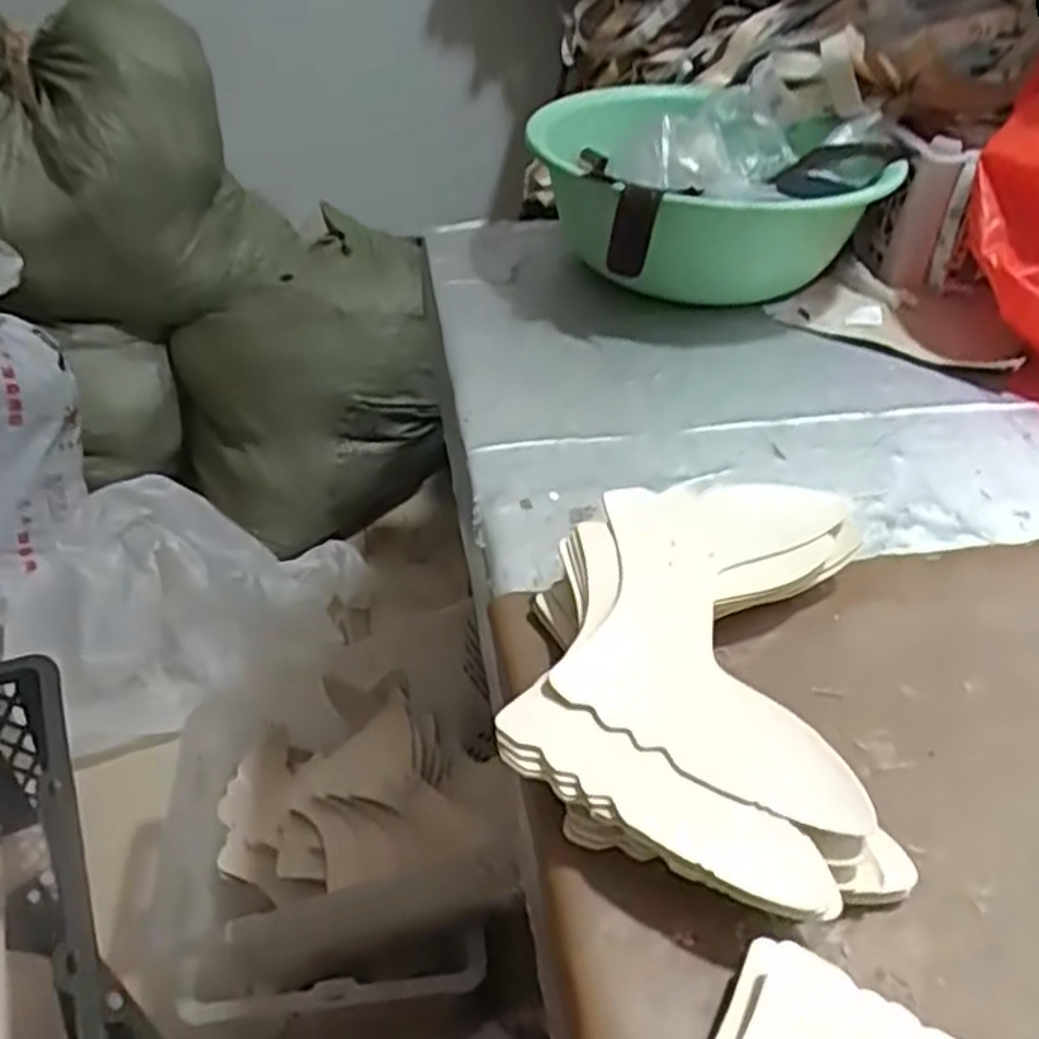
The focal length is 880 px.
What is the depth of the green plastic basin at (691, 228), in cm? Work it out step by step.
Endpoints: (525, 123), (848, 240)
Physical span ~ 31.2 cm
Span in the image = sqrt((848 - 525)**2 + (240 - 123)**2) = 344 px
Depth = focal length * physical span / span in the image = 880 * 31.2 / 344 = 79.8 cm
